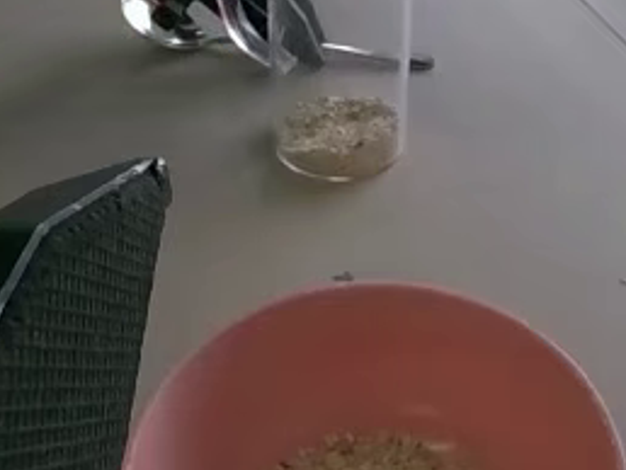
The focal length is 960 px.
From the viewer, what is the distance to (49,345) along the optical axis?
3.06 inches

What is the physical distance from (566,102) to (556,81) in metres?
0.02

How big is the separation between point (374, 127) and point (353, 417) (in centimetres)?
16.3

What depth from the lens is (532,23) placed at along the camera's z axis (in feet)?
1.86

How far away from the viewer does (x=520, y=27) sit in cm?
56.6

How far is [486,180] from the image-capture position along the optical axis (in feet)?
1.49

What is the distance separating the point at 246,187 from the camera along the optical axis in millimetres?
456

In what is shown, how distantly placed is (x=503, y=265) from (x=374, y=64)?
0.349 feet

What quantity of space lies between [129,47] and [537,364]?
0.33 metres

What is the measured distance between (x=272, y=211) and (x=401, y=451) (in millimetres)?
153

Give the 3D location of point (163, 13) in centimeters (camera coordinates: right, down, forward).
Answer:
(-7.9, -11.8, 52.1)

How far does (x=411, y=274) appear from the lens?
407 millimetres

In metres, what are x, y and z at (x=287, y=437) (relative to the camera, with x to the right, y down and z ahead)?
(-0.007, 0.064, 0.321)

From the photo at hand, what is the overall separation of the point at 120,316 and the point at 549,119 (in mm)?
426

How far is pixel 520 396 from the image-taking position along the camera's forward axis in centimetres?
30.4

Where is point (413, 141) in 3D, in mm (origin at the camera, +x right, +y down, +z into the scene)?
(51, -45, 478)

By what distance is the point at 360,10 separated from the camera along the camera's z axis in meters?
0.41

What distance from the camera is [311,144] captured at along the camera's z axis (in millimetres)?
447
